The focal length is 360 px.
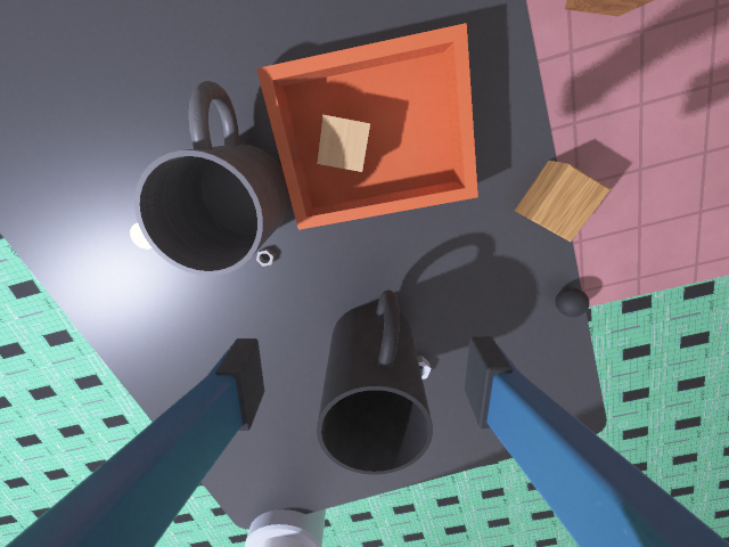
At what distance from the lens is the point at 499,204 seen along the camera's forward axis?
0.935 feet

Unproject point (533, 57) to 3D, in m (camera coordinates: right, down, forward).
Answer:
(0.117, -0.149, 0.247)

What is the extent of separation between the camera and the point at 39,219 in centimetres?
29.1

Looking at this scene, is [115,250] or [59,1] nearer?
[59,1]

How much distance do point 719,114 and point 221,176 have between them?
37.0cm

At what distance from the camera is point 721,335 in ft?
3.45

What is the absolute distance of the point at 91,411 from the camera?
1.17 meters

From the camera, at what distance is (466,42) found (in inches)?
8.40

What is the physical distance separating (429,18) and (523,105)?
8.8 centimetres

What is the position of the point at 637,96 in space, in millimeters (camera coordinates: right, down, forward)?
(195, -127, 256)

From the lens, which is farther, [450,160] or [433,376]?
[433,376]

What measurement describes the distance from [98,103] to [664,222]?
1.461ft

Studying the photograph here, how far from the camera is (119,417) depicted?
1.18m

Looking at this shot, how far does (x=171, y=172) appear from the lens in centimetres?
22.1

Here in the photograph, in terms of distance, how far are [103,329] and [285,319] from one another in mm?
170

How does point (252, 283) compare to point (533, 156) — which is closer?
point (533, 156)

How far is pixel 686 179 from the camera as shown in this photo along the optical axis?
0.28 meters

